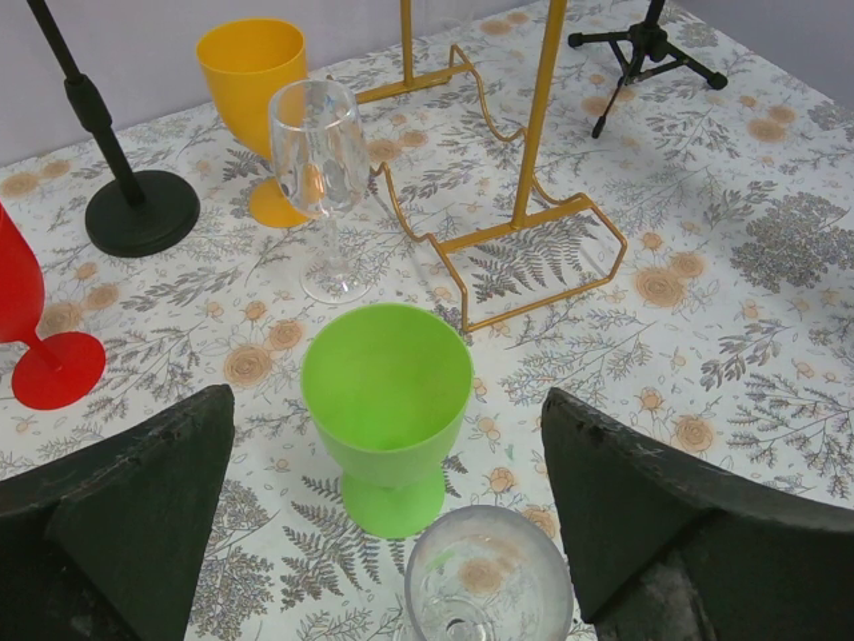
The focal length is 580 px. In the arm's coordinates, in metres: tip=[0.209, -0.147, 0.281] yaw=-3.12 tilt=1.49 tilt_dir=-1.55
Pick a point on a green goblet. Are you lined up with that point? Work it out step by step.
Green goblet: at (386, 370)
Where the gripper would land, going straight down: (394, 599)
Offset right in the image: about -0.003 m
Offset up in the image: about 0.103 m
Image right, in the arm's axes = (cos(yaw), sin(yaw)) = (cos(-3.12), sin(-3.12)) = (-1.000, -0.022)
Image up, in the arm's axes = (-sin(yaw), cos(yaw)) = (0.022, -1.000)
Move = offset right * image right + offset up * image up = -0.003 * (-1.000, -0.022) + 0.103 * (0.022, -1.000) = (0.005, -0.103) m
New position = tip + move = (0.209, -0.147) + (0.005, -0.103) = (0.214, -0.250) m
Length of the move = sqrt(0.005^2 + (-0.103)^2) = 0.103 m
Lined up (within 0.02 m)? 0.103 >= 0.02, so no
